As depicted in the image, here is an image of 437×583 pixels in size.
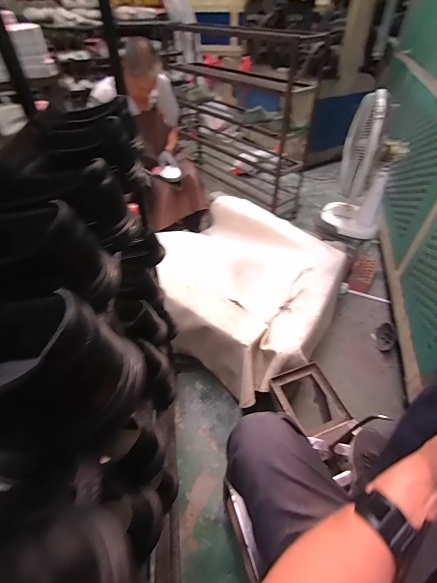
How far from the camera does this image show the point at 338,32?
6.652 feet

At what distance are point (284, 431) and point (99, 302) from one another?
1.081 feet

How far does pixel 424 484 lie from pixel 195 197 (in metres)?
1.63

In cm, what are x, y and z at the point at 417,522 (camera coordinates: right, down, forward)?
(20.0, 23.3, 30.0)

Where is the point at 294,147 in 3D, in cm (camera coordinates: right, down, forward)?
(63.7, -121.5, 250.3)

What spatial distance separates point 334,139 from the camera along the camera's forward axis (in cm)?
243.3

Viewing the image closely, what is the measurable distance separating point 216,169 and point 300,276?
1.57 meters

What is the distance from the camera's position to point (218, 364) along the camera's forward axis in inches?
47.96

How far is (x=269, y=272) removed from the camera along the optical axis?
1.31 metres

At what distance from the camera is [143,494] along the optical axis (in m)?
0.41

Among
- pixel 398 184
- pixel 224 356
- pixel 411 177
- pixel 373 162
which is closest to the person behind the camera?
pixel 224 356

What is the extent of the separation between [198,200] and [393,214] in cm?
112.4

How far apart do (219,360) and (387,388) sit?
2.409 feet

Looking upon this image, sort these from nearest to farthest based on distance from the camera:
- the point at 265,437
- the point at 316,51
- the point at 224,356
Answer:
the point at 265,437
the point at 224,356
the point at 316,51

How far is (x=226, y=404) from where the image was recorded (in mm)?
1258

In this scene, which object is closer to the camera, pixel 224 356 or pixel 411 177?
pixel 224 356

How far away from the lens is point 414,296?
1252 millimetres

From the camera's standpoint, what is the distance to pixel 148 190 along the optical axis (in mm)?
1653

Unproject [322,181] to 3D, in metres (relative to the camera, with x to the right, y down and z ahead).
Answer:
(0.902, -0.962, 2.588)

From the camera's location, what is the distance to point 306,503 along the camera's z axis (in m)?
0.39

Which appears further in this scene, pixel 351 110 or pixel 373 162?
pixel 351 110

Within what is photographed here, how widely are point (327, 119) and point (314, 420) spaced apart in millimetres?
2209
